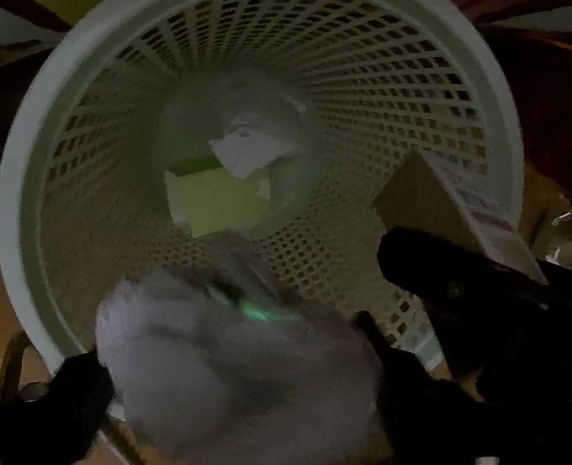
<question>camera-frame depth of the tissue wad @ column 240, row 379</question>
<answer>7.3 cm</answer>
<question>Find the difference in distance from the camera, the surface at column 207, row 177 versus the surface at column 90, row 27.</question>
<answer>20.2 cm</answer>
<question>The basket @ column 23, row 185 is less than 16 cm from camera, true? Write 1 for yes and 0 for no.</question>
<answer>1</answer>
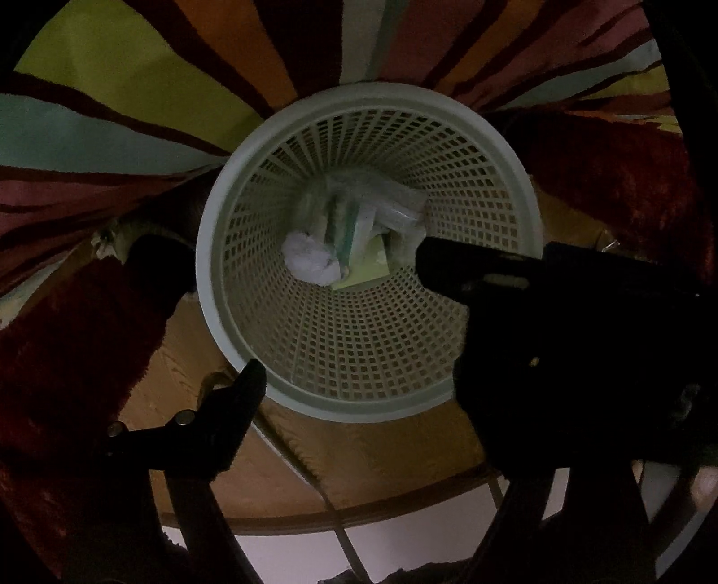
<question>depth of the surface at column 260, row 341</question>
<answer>20.5 cm</answer>
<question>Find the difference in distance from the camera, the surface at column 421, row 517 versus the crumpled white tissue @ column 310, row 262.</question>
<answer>30.9 cm</answer>
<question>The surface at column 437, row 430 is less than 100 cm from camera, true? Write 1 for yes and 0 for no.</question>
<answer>1</answer>
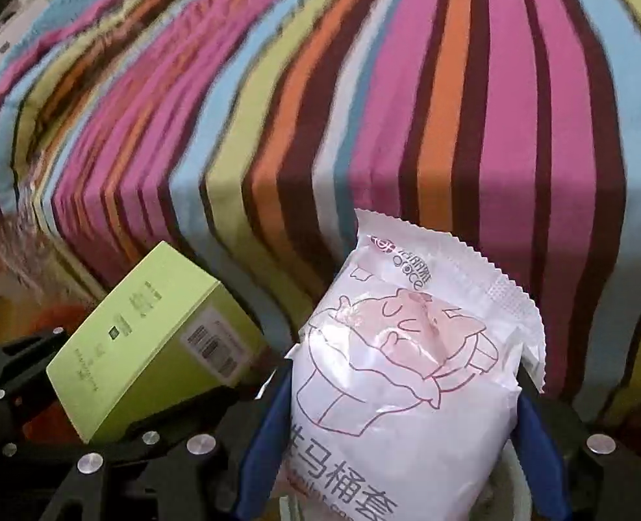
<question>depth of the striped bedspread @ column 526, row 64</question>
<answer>19.7 cm</answer>
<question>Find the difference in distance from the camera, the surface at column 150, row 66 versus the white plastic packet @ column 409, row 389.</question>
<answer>35.1 cm</answer>
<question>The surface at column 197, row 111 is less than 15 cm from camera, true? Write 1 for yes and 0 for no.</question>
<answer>0</answer>
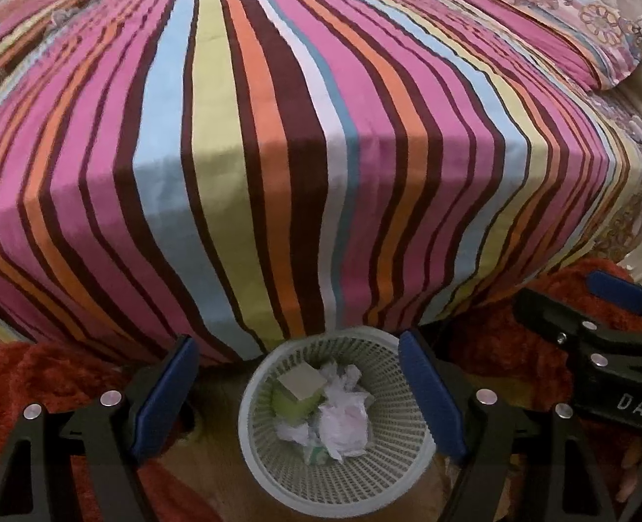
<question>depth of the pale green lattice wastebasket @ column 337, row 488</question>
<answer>32.7 cm</answer>
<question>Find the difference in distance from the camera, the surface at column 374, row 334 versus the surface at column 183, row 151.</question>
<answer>22.5 cm</answer>
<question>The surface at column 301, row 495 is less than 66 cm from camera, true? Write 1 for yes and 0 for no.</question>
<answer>1</answer>
